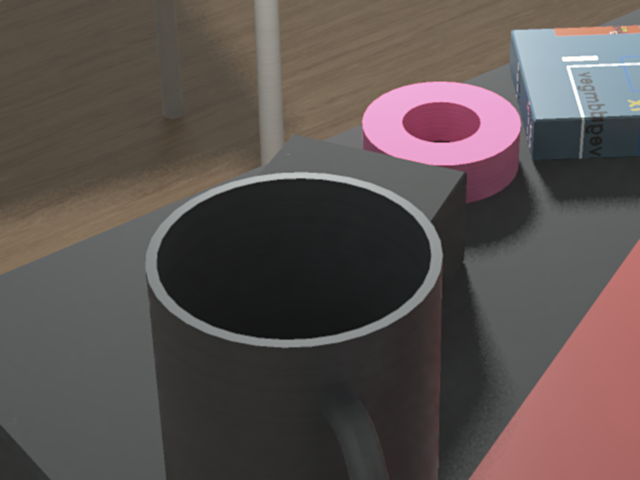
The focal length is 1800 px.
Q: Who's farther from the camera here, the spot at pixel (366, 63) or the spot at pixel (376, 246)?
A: The spot at pixel (366, 63)
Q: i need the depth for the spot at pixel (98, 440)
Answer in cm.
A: 60.5 cm
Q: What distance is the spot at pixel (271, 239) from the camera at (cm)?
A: 53.9 cm
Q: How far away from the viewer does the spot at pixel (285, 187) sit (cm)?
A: 52.9 cm
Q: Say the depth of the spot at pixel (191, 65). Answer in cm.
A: 257.8 cm
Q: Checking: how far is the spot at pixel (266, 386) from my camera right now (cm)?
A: 47.1 cm
